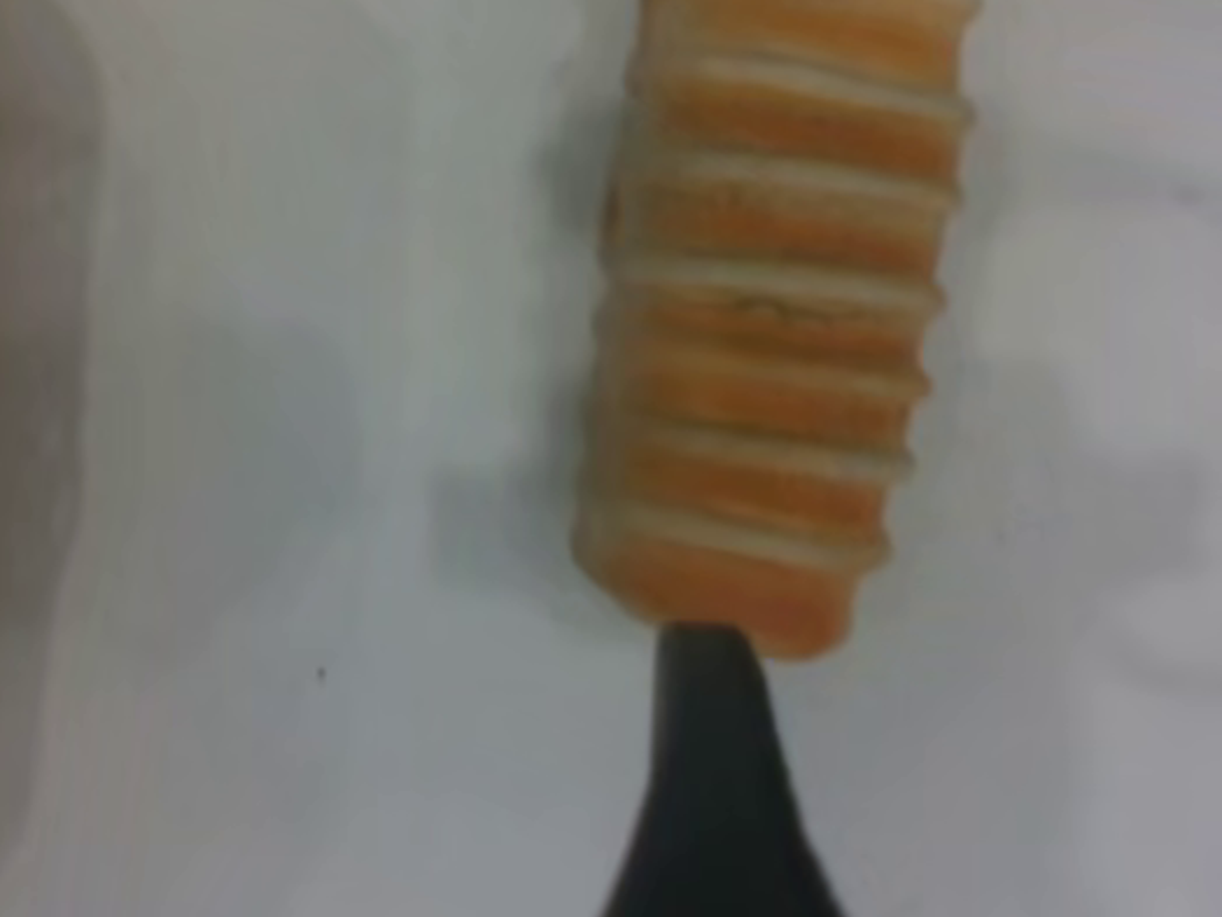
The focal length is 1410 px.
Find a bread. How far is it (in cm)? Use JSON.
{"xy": [784, 185], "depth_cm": 25.3}
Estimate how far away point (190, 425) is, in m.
0.29
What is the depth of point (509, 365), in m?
0.29
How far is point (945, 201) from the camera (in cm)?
26.2
